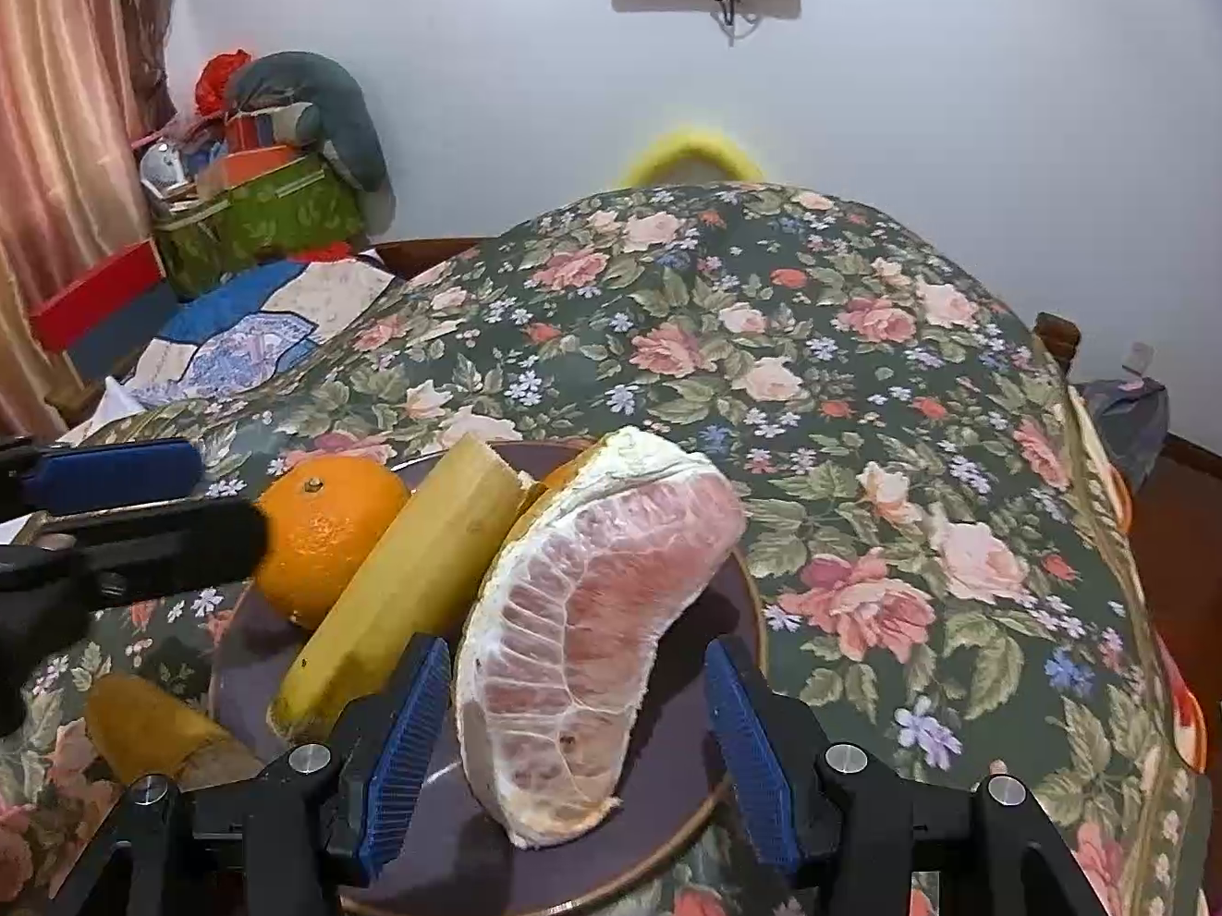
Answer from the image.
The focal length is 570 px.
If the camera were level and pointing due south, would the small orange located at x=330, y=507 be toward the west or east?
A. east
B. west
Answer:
A
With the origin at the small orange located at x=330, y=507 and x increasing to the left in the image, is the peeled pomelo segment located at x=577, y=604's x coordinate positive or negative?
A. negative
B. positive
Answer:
A
